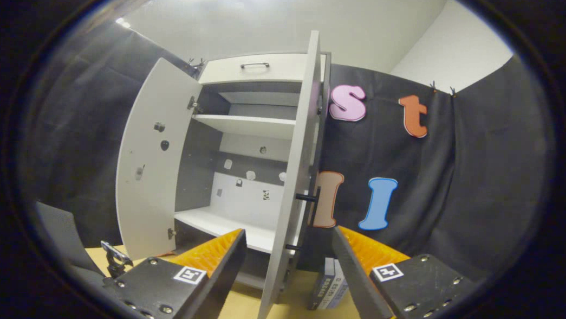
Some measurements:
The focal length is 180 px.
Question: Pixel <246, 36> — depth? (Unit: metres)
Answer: 1.466 metres

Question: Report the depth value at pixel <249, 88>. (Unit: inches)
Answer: 24.5 inches

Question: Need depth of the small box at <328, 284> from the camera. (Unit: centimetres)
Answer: 45.2 centimetres

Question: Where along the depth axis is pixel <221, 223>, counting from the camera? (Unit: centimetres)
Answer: 66.8 centimetres

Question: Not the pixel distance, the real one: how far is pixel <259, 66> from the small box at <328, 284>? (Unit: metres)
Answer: 0.916 metres

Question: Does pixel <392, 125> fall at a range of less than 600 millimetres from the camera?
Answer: no

